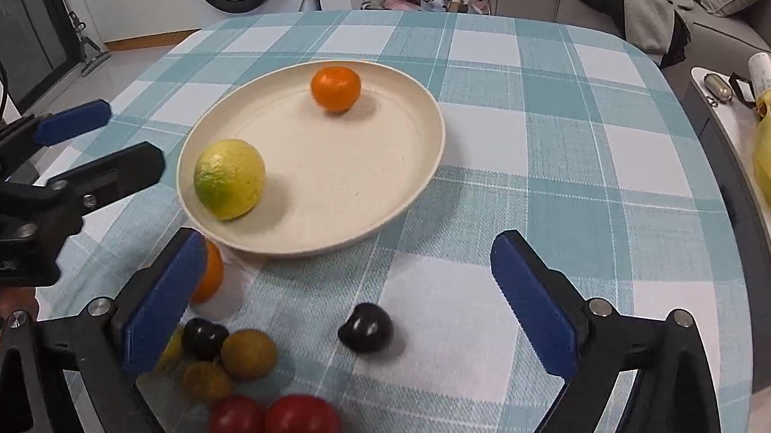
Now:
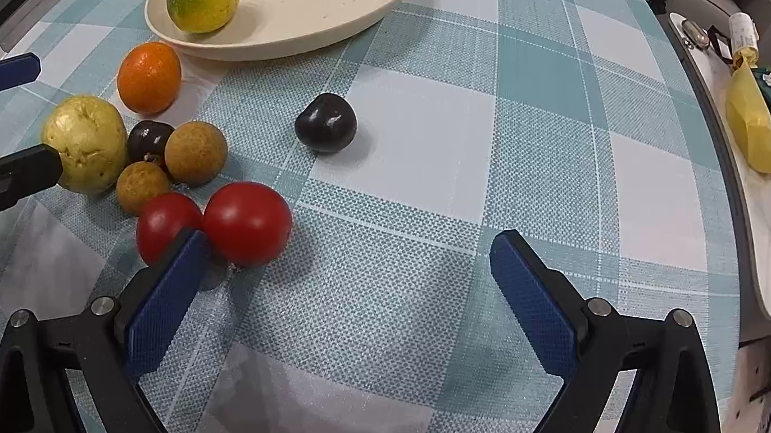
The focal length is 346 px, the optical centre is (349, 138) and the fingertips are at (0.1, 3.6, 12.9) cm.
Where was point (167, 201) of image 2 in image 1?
[232, 405]
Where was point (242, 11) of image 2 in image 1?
[271, 186]
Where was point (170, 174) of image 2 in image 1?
[229, 373]
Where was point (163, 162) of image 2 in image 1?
[220, 359]
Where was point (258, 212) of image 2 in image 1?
[311, 420]
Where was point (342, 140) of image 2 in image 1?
[381, 345]
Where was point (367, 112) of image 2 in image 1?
[403, 307]
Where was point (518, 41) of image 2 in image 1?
[548, 196]
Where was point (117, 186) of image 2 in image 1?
[183, 381]
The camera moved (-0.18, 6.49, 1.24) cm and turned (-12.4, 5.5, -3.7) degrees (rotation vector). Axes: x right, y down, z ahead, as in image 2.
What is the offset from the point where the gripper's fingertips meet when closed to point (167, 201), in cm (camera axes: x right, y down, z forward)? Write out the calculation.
In image 1: (232, 405)
Lens distortion: too large to triangulate
Depth by eye ≈ 11.3 cm
Right of the camera ≈ -6.7 cm
Down from the camera ≈ 2.3 cm
Offset = (right, down, depth) − fingertips = (-6.7, 2.3, 11.3) − (0.1, 3.6, 12.9) = (-6.8, -1.3, -1.6) cm
Would the fingertips close on that exact spot? no
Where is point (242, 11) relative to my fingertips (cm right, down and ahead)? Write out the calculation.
In image 1: (271, 186)
Lens distortion: too large to triangulate
Depth by eye ≈ 22.4 cm
Right of the camera ≈ -7.6 cm
Down from the camera ≈ -9.0 cm
Offset = (right, down, depth) − fingertips = (-7.6, -9.0, 22.4) − (0.1, 3.6, 12.9) = (-7.7, -12.6, 9.5) cm
Would the fingertips close on that exact spot? no
